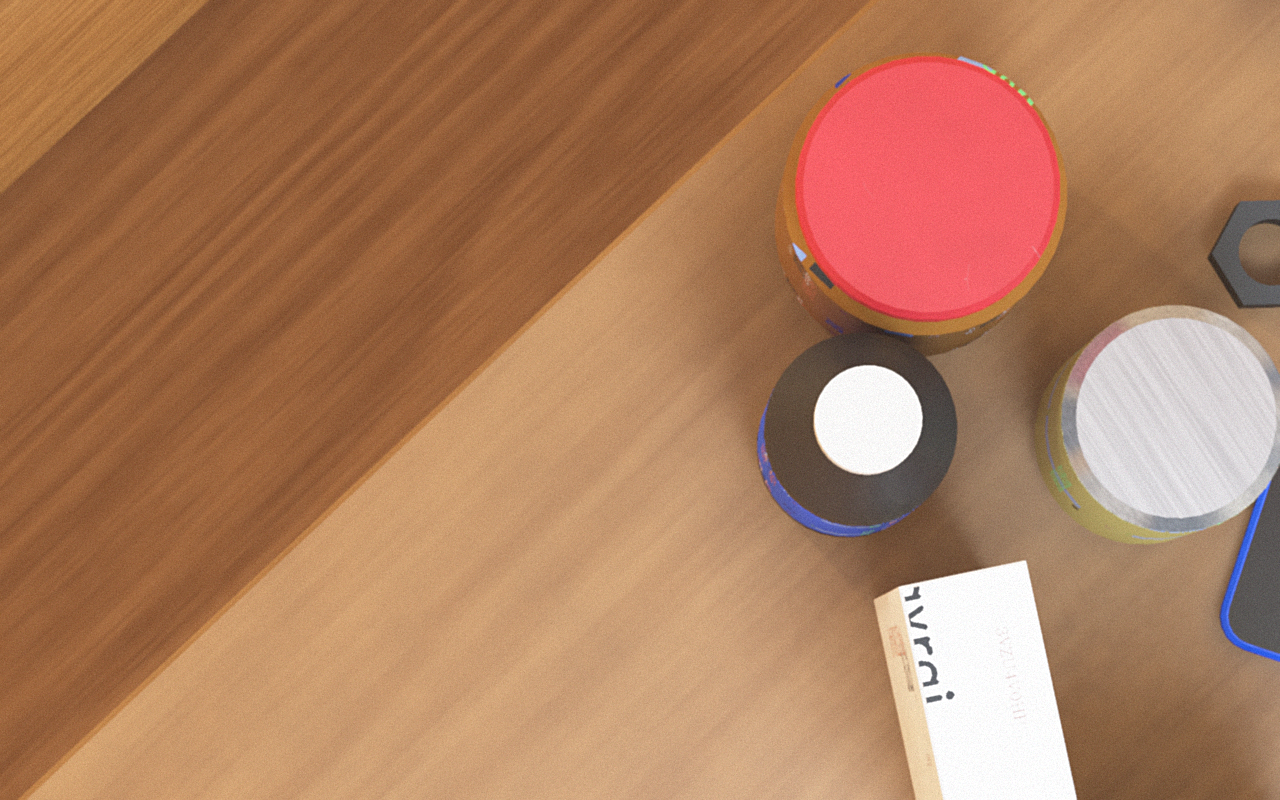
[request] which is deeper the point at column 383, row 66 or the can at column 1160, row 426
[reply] point at column 383, row 66
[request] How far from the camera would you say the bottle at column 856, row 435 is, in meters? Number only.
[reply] 1.62
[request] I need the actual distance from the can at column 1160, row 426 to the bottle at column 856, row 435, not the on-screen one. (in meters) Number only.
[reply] 0.10
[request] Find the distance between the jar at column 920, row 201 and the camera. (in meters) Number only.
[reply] 1.67
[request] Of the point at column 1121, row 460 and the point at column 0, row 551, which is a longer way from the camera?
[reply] point at column 0, row 551
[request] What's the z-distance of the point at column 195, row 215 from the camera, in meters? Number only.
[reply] 2.66
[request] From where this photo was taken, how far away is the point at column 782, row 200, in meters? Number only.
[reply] 1.70
